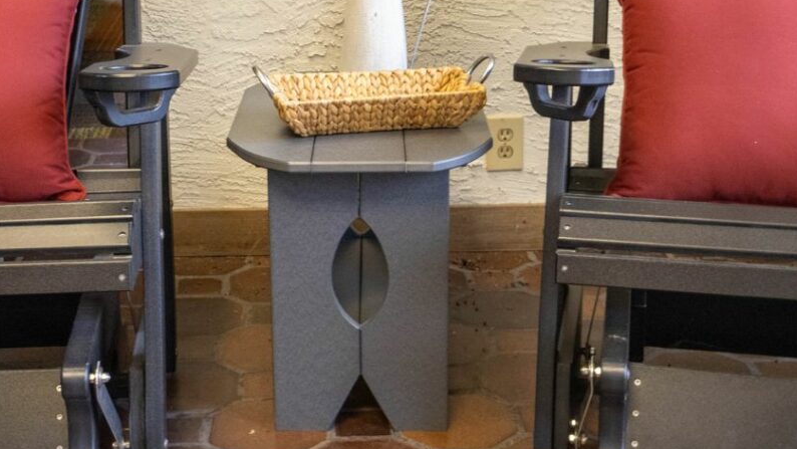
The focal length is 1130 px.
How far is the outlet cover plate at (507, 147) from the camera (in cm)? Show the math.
Edge pixels: (504, 116), (504, 172)
True span ≈ 13.1 cm
Span in pixels = 172 - 116 = 56 px
Distance = focal length × true span / span in pixels = 1130 × 13.1 / 56 = 264.3 cm
